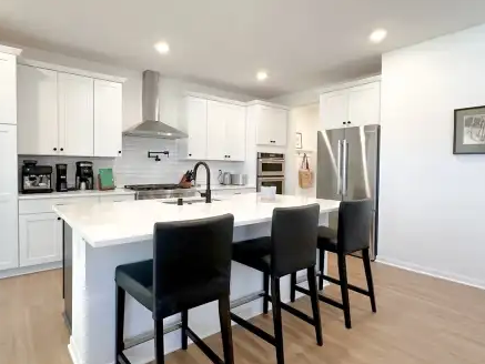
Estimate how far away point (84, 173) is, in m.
3.94
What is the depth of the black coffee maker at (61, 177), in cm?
371.9
